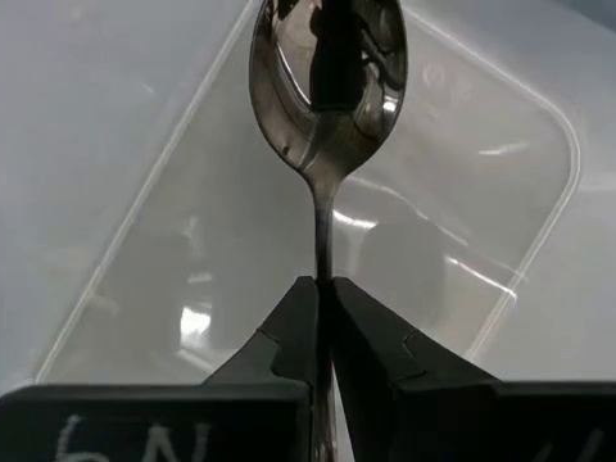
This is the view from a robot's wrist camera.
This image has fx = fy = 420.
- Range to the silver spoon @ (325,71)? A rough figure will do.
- 10 cm.
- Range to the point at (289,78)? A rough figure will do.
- 10 cm.
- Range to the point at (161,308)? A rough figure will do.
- 14 cm.
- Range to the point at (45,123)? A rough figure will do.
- 13 cm.
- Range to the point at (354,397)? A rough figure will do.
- 8 cm.
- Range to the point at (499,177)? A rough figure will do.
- 14 cm.
